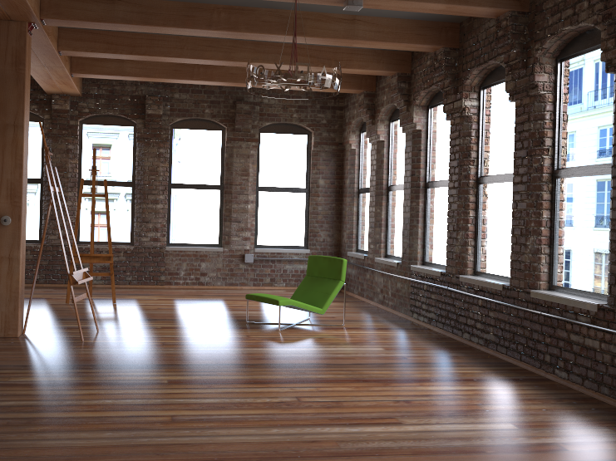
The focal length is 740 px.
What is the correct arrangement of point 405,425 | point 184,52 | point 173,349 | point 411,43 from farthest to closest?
point 184,52 > point 411,43 > point 173,349 > point 405,425

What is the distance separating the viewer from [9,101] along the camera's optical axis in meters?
6.98

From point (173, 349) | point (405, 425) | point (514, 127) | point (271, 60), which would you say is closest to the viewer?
point (405, 425)

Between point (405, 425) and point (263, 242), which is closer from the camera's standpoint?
point (405, 425)

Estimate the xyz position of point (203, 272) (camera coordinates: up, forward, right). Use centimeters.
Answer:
(-71, 1225, -175)

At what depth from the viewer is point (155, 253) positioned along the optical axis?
39.6 feet

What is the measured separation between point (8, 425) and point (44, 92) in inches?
332

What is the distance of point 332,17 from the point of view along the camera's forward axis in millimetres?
7652

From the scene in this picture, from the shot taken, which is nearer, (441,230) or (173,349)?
(173,349)

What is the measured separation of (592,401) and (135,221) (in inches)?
329

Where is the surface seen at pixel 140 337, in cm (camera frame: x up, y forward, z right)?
(-107, 733, -168)

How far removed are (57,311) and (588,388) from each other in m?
6.11

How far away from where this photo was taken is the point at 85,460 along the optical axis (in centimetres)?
371

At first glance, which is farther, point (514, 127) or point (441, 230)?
point (441, 230)

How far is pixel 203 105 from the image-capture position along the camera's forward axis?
12.1 meters

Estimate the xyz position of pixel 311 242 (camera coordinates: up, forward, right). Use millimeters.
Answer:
(-213, 12701, 53)

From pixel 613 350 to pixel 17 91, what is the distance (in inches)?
224

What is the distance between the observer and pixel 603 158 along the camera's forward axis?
5856 millimetres

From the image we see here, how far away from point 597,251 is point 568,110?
50.2 inches

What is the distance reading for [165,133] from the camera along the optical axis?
473 inches

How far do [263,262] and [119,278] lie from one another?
240cm

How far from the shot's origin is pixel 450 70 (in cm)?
796

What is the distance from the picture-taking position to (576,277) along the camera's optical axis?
613 centimetres
